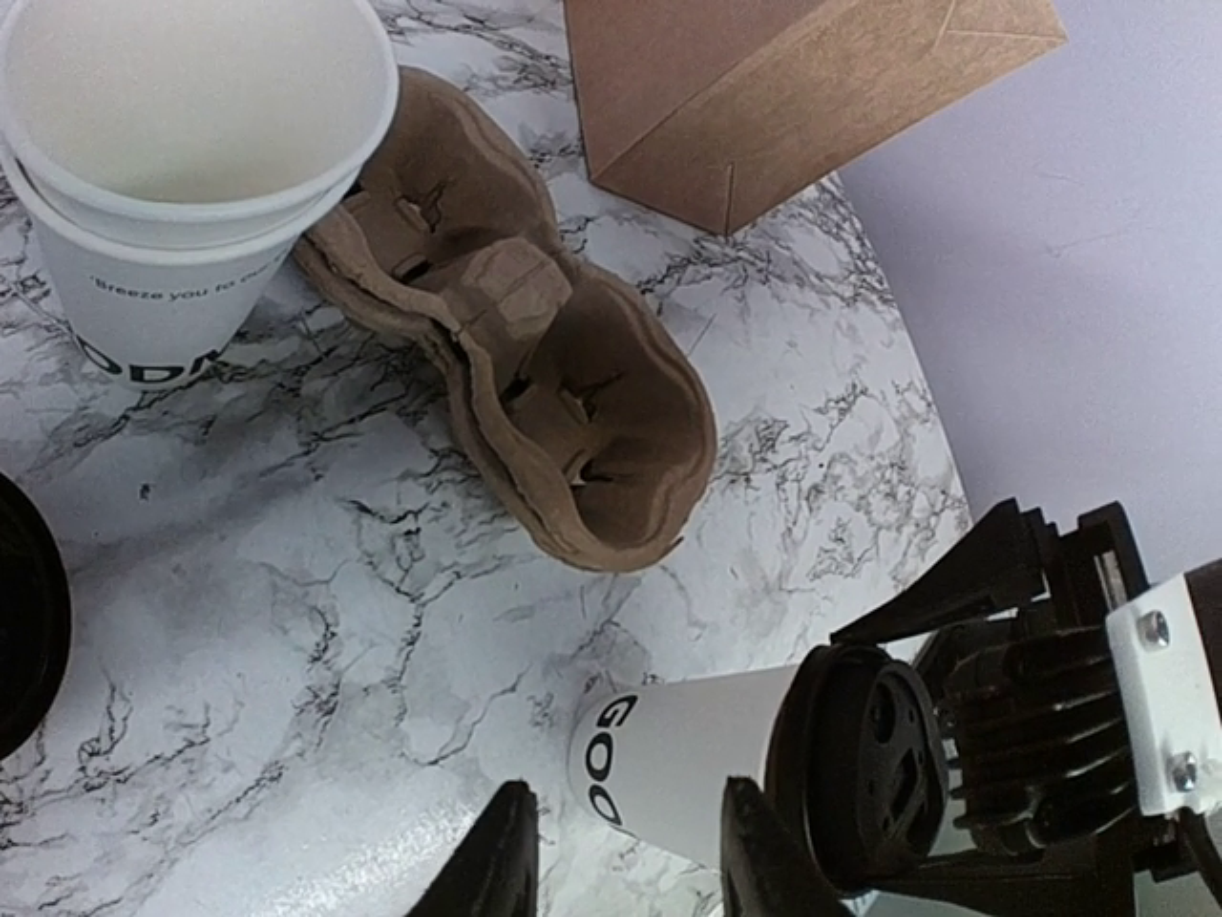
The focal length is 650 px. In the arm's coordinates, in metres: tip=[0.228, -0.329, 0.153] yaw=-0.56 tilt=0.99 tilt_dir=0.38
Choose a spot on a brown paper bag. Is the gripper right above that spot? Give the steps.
Brown paper bag: pixel (718, 104)
Where the gripper would land: (350, 726)
Offset right in the image ≈ 0.113 m
Offset up in the image ≈ 0.285 m
Image right, in the arm's axes = (cos(yaw), sin(yaw)) = (cos(-0.56), sin(-0.56)) = (0.847, -0.531)
Image up, in the arm's axes = (-sin(yaw), cos(yaw)) = (0.531, 0.847)
Move = offset right * image right + offset up * image up = 0.113 * (0.847, -0.531) + 0.285 * (0.531, 0.847) = (0.247, 0.181) m
Goal = tip + move = (0.228, -0.329) + (0.247, 0.181) = (0.475, -0.148) m
Distance to move = sqrt(0.247^2 + 0.181^2) = 0.306 m
Lined up (within 0.02 m)? 0.306 >= 0.02, so no
